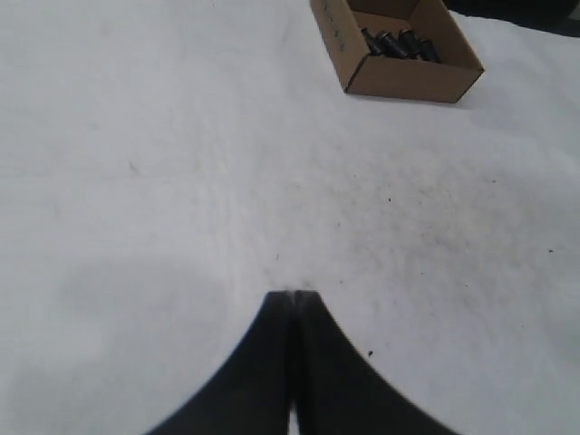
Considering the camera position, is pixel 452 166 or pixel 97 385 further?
pixel 452 166

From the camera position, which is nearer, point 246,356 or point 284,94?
point 246,356

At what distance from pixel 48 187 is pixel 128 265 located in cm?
7.7

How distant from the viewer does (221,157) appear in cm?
36.5

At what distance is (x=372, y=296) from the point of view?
33.4 cm

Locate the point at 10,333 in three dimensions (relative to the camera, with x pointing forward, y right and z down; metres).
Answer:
(0.242, -0.150, 0.072)

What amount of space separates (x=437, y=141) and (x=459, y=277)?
6.51 inches

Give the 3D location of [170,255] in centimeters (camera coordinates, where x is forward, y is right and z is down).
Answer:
(29.9, -8.0, 3.8)

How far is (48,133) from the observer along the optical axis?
1.060 feet

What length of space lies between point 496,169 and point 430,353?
247 mm

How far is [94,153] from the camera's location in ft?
1.070

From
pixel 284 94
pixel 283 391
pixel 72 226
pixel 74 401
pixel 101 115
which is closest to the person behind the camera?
pixel 283 391

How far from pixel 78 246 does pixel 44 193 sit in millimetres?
46

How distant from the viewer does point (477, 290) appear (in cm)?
37.3

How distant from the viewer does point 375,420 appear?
0.063m

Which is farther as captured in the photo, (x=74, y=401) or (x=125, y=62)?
(x=125, y=62)

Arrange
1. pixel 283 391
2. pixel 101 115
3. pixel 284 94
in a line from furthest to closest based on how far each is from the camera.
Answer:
pixel 284 94 > pixel 101 115 > pixel 283 391

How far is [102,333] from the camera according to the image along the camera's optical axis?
257 millimetres

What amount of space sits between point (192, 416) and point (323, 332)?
1.35 inches

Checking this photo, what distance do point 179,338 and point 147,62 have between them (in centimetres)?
25.2

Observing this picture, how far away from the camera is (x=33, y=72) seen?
351 mm

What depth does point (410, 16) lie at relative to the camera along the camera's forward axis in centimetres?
59.4

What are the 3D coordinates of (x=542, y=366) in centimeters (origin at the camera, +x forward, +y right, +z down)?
(35.0, 19.5, 13.0)
